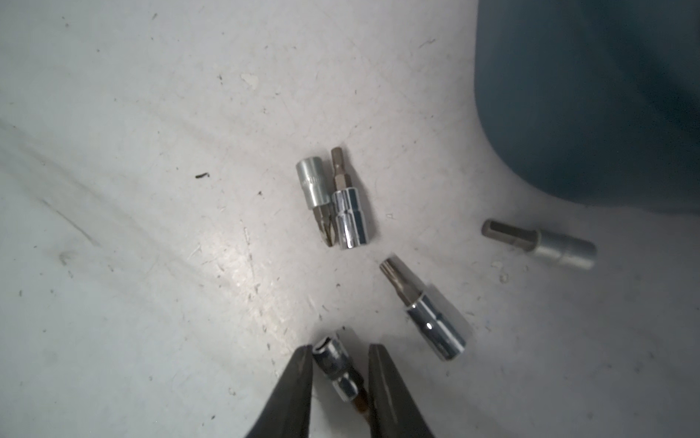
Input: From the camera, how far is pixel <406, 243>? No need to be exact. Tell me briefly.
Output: Maybe 10cm.
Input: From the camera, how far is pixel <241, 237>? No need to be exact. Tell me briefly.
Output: Maybe 11cm.
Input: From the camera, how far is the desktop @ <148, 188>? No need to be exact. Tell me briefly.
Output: Maybe 11cm.
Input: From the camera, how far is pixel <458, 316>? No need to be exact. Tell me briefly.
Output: Maybe 10cm.
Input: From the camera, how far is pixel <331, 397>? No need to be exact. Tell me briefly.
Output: Maybe 10cm.
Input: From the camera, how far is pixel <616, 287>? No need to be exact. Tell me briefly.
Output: Maybe 9cm.
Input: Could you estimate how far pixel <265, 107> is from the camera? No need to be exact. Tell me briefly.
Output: About 11cm.
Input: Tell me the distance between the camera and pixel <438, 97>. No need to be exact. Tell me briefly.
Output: 10cm from the camera.
